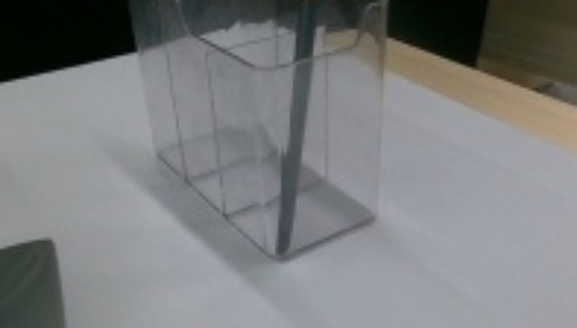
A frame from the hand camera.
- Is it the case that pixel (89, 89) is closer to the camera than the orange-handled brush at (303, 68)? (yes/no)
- no
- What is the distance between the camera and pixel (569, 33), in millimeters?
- 1464 mm or so.
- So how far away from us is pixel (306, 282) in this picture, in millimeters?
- That's 253 mm.
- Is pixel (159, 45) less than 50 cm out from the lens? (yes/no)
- yes
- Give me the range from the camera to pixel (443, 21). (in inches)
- That's 44.6 in.
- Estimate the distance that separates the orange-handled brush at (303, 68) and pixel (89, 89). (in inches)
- Estimated: 10.1 in.
